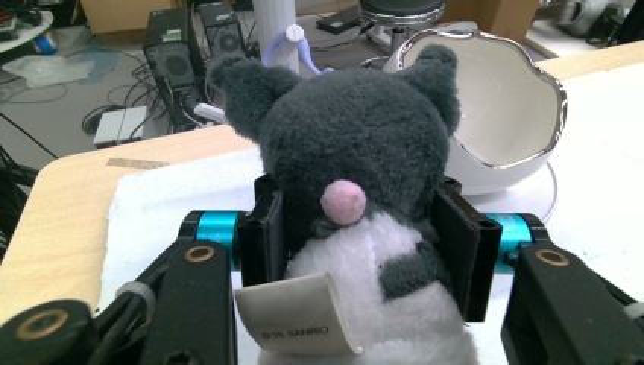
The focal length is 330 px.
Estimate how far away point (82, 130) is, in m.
1.486
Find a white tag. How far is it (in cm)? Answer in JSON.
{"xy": [289, 307], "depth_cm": 6.6}
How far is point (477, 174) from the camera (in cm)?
21.4
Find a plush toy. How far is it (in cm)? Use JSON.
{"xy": [350, 128], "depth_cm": 8.1}
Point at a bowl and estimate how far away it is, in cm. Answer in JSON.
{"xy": [503, 140], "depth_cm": 27.0}
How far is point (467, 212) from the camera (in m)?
0.081
